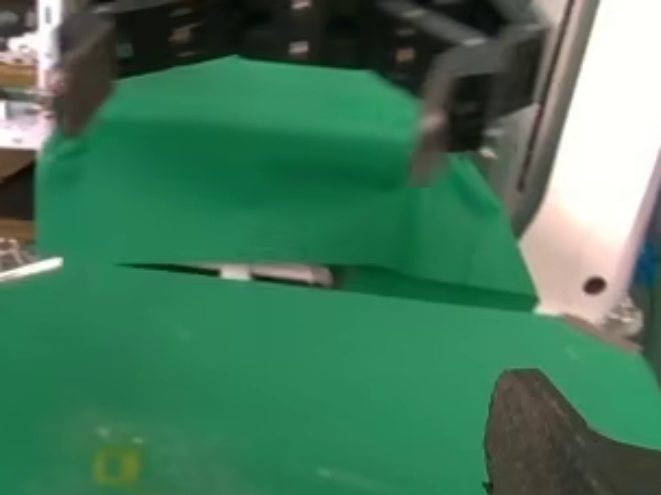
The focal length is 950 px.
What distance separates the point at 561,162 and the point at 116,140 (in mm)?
949

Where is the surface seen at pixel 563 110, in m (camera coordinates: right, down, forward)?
(0.414, -0.249, 1.926)

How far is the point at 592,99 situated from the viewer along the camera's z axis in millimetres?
1891

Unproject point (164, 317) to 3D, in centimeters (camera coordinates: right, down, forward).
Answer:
(-14.8, 6.2, 83.7)

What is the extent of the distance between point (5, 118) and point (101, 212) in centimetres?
27.6

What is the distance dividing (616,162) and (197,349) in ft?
4.339

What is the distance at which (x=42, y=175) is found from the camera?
134.6 centimetres

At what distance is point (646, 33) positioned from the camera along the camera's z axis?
183.4 cm

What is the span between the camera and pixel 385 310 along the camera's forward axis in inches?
35.71

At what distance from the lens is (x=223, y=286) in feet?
2.952

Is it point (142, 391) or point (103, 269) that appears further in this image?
point (103, 269)

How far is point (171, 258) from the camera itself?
1.402 meters

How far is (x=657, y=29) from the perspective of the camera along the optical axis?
182.9 cm

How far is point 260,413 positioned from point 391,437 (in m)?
0.100

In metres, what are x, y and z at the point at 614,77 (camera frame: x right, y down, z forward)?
(0.485, -0.296, 1.871)

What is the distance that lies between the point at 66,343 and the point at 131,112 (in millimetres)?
595

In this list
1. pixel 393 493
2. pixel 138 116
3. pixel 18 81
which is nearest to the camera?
pixel 393 493

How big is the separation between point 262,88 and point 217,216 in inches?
7.89

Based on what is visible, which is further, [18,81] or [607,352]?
[18,81]

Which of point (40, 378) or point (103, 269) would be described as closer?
point (40, 378)

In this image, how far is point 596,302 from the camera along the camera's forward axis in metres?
2.078

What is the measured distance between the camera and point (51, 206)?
1.359 m

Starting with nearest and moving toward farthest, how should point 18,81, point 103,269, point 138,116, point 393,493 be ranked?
1. point 393,493
2. point 103,269
3. point 138,116
4. point 18,81
